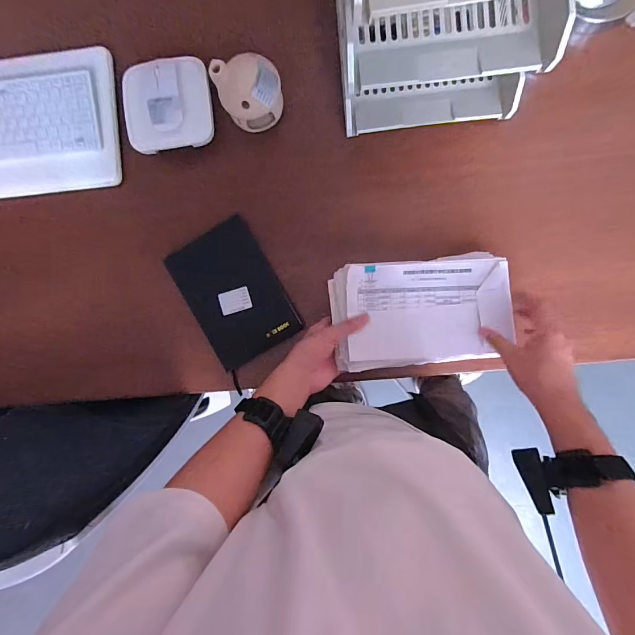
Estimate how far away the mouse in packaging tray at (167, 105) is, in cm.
55.1
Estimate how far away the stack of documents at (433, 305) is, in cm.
51.8
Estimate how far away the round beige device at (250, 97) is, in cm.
53.8
